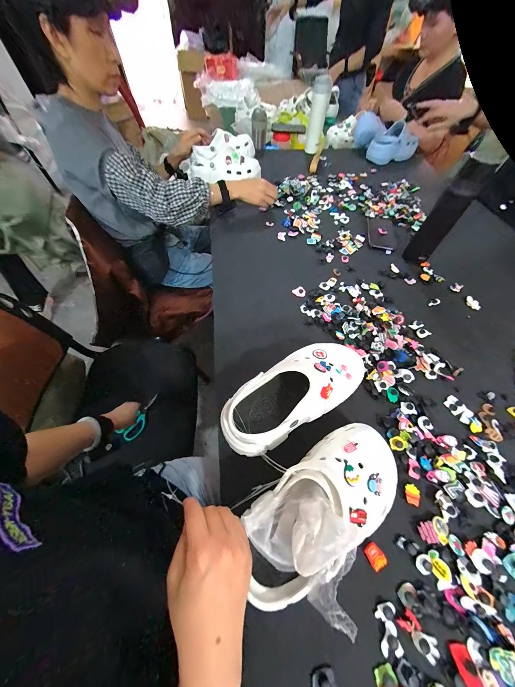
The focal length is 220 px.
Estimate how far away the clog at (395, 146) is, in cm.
96.9
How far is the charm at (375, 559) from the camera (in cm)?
30.0
